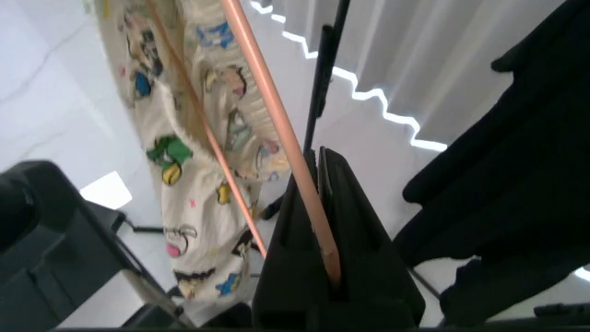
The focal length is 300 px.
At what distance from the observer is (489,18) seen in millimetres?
923

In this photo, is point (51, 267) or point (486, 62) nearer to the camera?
point (51, 267)

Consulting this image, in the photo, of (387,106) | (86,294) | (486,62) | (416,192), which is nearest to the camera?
(86,294)

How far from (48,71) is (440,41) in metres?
1.72

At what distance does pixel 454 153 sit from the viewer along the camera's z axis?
2.054 feet

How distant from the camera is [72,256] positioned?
34.7cm

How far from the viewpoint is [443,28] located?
3.455 feet

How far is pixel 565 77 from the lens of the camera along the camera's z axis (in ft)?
1.29

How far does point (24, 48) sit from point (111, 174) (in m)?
0.88

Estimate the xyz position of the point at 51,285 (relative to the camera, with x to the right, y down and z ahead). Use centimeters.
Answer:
(-27.6, 13.4, 33.5)

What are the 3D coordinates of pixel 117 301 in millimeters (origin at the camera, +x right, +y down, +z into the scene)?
(-194, 147, 325)

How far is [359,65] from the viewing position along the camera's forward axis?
144.6cm

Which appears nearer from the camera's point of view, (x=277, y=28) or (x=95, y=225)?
(x=95, y=225)

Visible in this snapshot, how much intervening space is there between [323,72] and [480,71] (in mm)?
662

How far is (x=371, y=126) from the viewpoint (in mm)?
1432

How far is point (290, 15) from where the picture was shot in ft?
5.22

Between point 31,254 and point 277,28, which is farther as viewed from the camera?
point 277,28

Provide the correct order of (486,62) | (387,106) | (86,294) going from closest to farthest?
(86,294) → (486,62) → (387,106)

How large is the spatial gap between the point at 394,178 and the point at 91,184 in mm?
1249

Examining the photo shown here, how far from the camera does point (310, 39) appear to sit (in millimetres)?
1562

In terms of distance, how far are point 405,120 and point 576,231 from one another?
1.13m

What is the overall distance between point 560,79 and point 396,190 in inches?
36.22

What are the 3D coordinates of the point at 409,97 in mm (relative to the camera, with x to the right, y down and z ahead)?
(522, -314, 1338)
